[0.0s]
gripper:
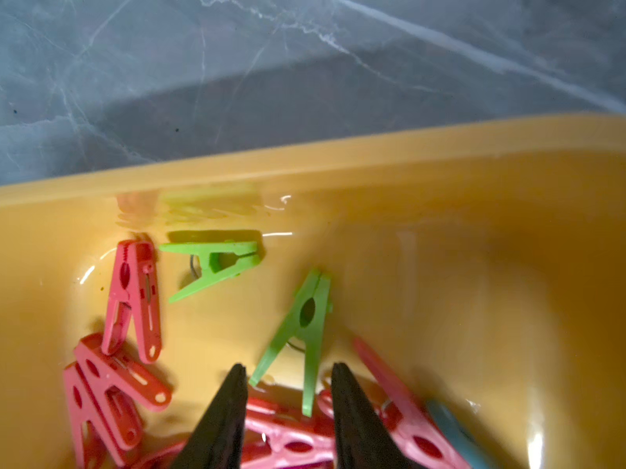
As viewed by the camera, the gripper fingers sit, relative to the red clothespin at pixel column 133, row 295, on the right.
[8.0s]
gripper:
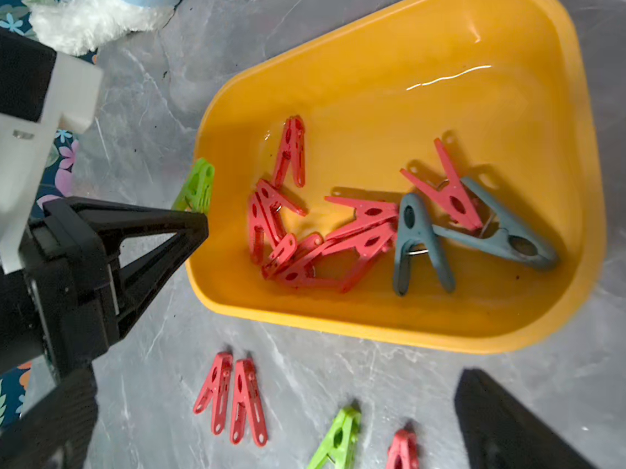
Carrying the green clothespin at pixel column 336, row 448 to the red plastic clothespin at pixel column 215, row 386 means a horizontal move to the left in the frame.
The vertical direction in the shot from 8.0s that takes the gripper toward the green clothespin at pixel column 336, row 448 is down.
